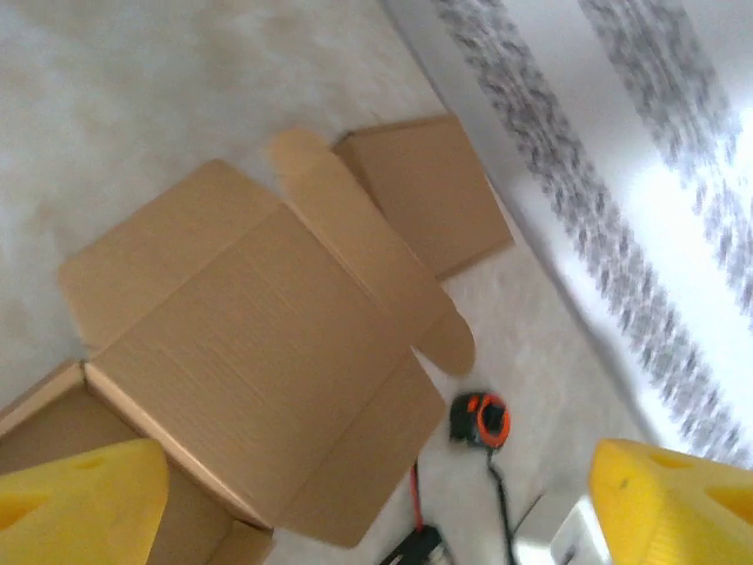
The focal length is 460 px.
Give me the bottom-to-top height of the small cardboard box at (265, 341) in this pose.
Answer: Approx. 8.6 cm.
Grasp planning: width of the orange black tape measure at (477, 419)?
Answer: Approx. 5.8 cm.
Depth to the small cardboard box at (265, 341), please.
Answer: Approx. 29.2 cm.
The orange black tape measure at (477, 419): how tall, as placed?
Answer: Approx. 3.5 cm.
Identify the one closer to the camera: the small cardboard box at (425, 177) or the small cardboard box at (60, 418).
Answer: The small cardboard box at (60, 418).
